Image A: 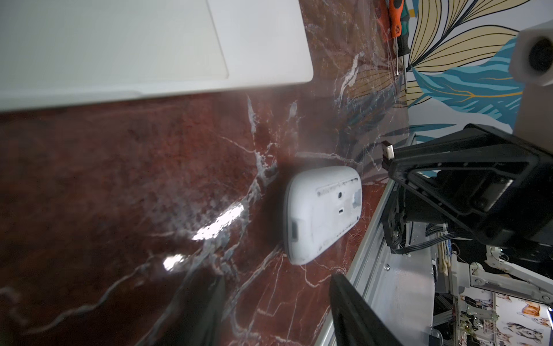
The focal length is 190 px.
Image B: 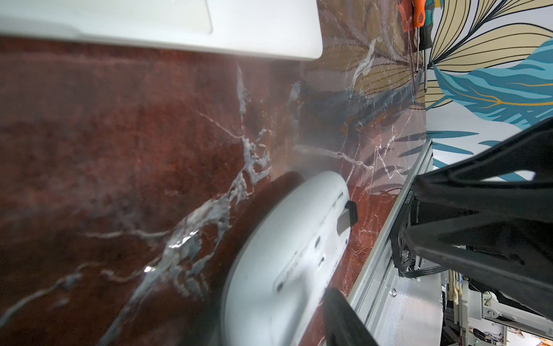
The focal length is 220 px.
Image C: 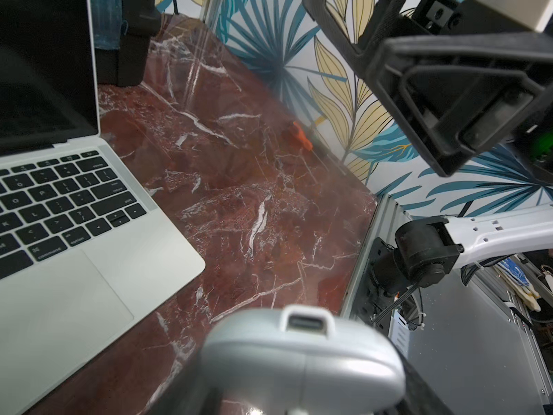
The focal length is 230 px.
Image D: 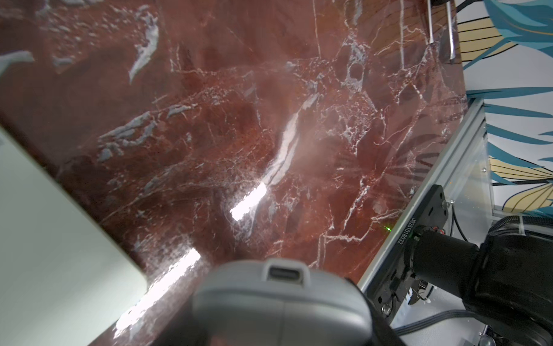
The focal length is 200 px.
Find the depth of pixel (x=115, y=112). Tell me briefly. 110 mm.
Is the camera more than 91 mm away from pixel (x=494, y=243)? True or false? true
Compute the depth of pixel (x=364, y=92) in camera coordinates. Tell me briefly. Close to 216 mm.
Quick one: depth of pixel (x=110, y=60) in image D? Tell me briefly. It's 106 mm away.
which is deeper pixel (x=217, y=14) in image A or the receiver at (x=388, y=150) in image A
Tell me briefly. The receiver at (x=388, y=150) in image A is the farther one.
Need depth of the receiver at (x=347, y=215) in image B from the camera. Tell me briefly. The receiver at (x=347, y=215) in image B sits about 135 mm away.
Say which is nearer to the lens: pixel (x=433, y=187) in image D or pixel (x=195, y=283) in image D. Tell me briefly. It looks like pixel (x=195, y=283) in image D is nearer.
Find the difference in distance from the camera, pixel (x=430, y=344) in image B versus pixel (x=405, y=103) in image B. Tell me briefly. Pixel (x=430, y=344) in image B sits 170 mm further back.
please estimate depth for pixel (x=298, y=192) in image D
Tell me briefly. Looks like 183 mm.
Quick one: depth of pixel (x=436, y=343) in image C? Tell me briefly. Somewhere near 414 mm.
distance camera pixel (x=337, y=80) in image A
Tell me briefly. The depth is 211 mm.
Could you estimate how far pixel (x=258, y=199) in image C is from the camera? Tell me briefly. I'd say 406 mm.
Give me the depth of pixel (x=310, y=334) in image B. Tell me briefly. Roughly 150 mm.
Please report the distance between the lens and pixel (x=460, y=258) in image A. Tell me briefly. Depth: 1041 mm.
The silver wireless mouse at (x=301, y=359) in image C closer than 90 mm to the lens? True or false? true
